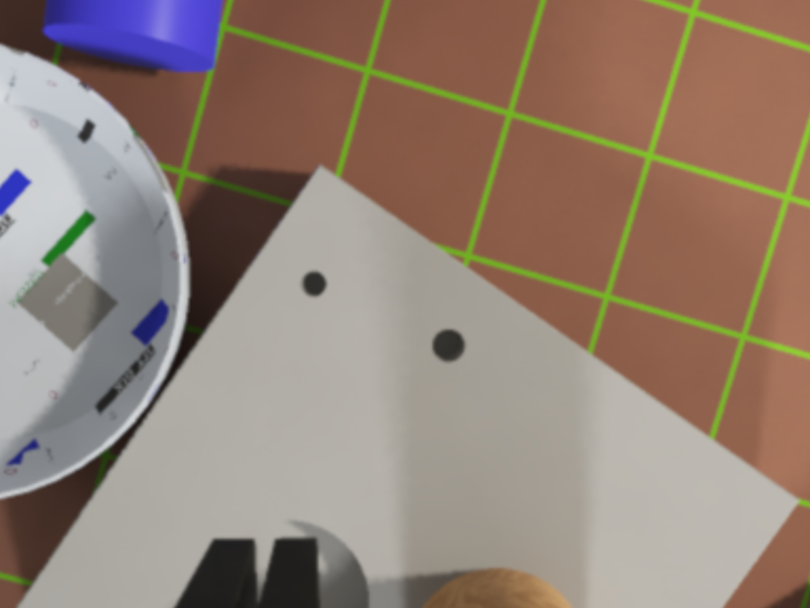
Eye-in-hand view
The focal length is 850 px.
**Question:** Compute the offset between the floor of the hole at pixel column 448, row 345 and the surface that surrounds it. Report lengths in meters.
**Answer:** 0.010 meters

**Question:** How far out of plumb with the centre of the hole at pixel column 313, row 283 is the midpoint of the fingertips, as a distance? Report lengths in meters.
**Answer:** 0.042 meters

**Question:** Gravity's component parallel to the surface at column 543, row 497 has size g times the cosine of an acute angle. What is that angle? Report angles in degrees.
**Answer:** 90°

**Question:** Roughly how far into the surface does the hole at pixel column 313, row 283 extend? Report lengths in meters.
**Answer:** 0.008 meters

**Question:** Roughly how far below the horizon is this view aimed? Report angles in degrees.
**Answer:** 87°

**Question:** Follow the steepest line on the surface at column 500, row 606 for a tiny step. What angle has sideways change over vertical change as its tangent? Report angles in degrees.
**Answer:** 0°

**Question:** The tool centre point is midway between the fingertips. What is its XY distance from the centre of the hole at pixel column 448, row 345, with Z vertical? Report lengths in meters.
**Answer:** 0.043 meters

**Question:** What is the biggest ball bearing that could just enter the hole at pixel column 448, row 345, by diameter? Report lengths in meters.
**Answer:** 0.008 meters

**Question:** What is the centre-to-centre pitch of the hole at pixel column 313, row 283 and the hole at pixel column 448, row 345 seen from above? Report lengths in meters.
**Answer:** 0.037 meters

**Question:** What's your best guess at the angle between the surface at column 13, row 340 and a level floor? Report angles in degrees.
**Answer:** 0°

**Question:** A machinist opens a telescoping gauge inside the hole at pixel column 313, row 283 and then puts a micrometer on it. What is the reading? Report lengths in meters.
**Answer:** 0.006 meters

